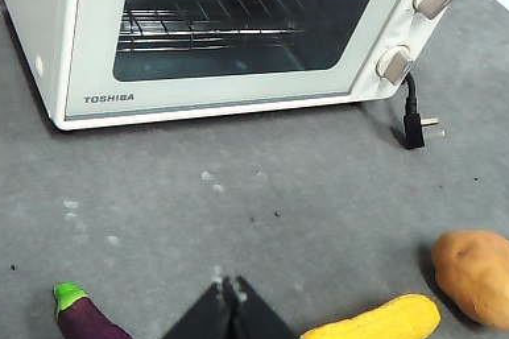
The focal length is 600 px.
**In the direction the fingers point, how far is the potato at (x=481, y=271) ahead of the jaws?**
About 12.0 in.

**What's the sideways correction so the jaws line up with the potato at (x=481, y=271)?**
7.6 in to the right.

